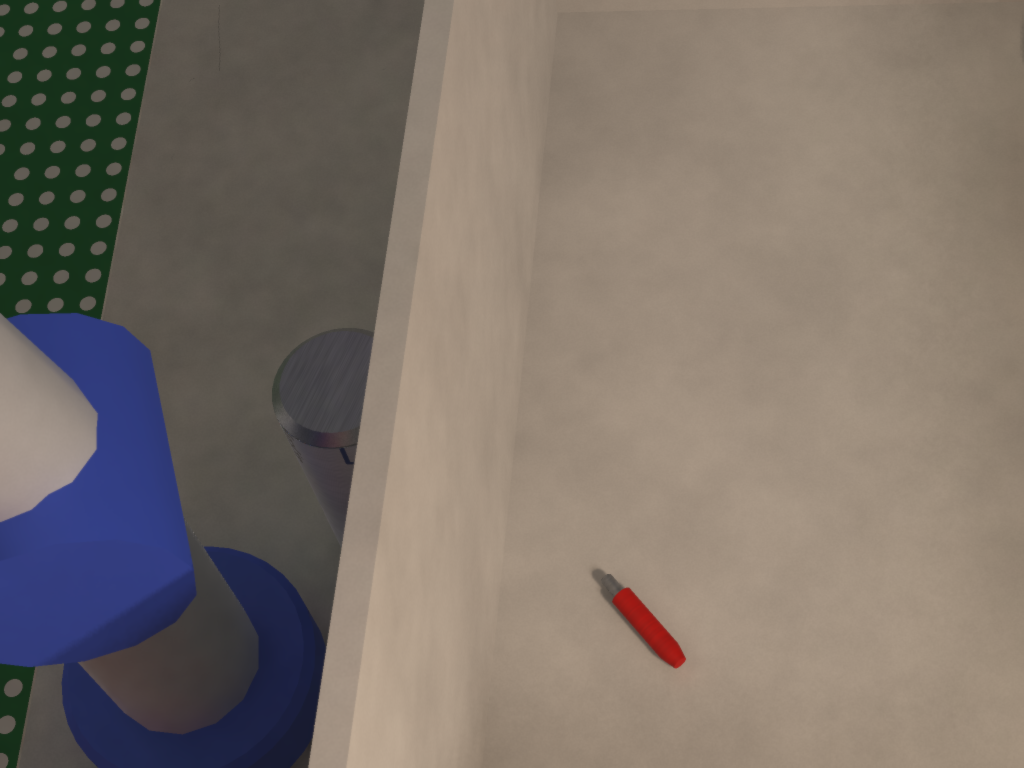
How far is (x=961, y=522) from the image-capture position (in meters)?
0.737

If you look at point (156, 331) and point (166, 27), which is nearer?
point (156, 331)

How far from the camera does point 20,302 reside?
2.050 m

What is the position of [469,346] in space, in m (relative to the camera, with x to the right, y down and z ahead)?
(-0.016, -0.015, 0.671)

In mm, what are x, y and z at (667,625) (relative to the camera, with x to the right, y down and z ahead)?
(65, 102, 730)

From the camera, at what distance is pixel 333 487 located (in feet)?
2.227

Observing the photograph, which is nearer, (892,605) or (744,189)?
(892,605)

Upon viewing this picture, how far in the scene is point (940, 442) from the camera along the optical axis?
0.758 meters

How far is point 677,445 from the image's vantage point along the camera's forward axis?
2.538ft

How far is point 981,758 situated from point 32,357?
15.69 inches

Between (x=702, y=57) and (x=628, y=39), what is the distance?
0.134 feet

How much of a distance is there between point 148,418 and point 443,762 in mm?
165

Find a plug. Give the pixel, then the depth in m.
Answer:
[644,622], 0.722 m

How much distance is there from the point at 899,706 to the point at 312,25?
0.481 meters

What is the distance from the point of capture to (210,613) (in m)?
0.653

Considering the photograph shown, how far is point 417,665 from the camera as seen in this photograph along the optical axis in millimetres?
582

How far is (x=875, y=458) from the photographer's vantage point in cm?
75.8
